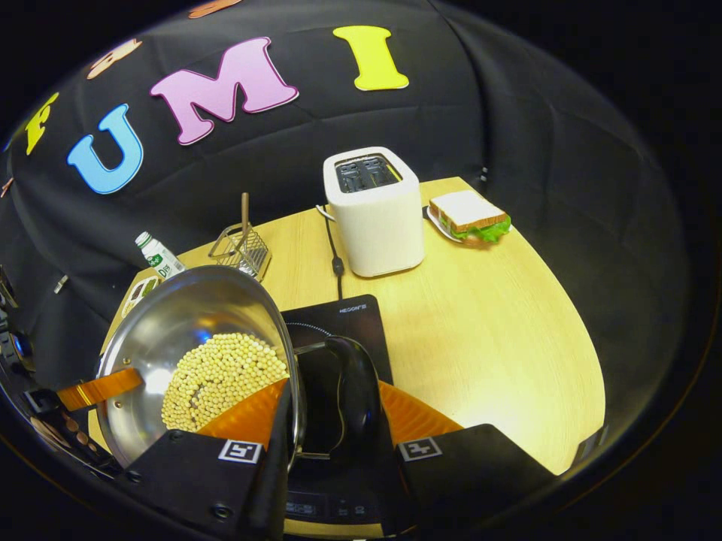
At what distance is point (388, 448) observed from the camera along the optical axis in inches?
2.66

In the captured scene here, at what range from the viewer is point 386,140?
2.024ft

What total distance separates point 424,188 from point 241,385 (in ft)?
1.817

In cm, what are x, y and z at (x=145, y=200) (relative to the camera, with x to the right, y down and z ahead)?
(-68.1, -27.0, 51.4)

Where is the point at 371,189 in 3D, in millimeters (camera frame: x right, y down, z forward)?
(16, -113, 285)

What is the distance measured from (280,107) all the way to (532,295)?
2.366 feet

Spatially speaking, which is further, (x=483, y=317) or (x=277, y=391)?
(x=483, y=317)

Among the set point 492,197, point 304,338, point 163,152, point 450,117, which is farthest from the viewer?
point 492,197

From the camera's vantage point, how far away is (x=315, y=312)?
302 millimetres

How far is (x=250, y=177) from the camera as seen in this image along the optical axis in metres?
0.602

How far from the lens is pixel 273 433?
2.87 inches

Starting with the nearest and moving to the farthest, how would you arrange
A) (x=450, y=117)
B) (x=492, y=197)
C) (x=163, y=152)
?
(x=163, y=152)
(x=450, y=117)
(x=492, y=197)

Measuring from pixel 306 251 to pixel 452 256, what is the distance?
281mm

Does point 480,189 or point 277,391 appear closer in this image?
point 277,391

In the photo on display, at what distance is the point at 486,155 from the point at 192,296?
94.5 cm

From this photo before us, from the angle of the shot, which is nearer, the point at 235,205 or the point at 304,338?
the point at 304,338

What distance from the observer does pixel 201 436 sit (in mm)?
52

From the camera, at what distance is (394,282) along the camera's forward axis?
1.214 feet

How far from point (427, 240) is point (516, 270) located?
0.168 meters

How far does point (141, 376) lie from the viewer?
0.556 feet

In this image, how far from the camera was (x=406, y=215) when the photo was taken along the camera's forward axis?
0.298m

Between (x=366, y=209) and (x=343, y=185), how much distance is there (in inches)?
2.60

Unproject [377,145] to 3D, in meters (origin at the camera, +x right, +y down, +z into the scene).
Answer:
(0.061, -0.416, 0.624)
